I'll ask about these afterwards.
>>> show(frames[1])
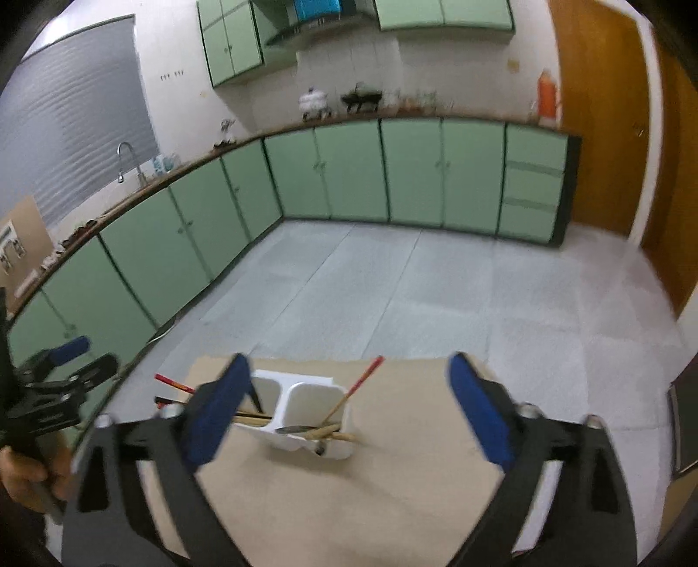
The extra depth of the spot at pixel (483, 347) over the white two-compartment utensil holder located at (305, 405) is 70.2 centimeters.
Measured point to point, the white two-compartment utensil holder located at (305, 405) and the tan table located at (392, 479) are 16.5 centimeters apart.
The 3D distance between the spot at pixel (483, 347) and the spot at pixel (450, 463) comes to 82.8 centimeters.
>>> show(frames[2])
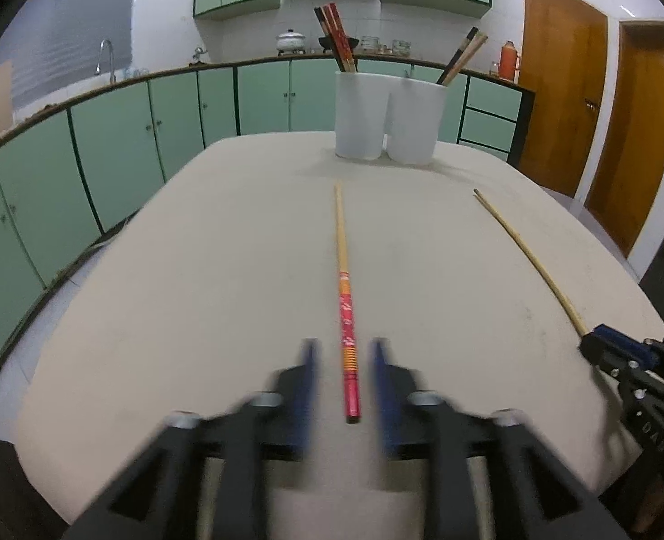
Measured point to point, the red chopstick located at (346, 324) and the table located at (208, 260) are 11.2 centimeters apart.
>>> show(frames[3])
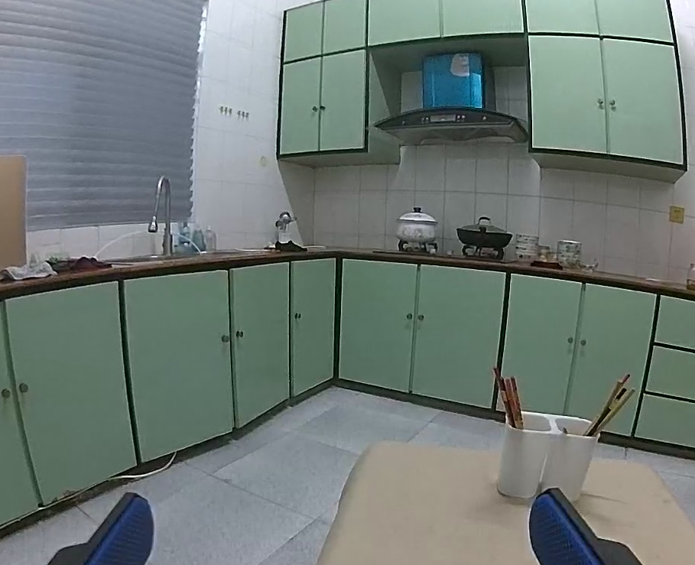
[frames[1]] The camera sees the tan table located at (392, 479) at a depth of 29.6 centimeters.
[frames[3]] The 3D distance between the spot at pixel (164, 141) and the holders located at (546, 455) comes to 227.1 centimeters.
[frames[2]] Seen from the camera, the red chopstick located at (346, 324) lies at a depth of 14.5 centimeters.
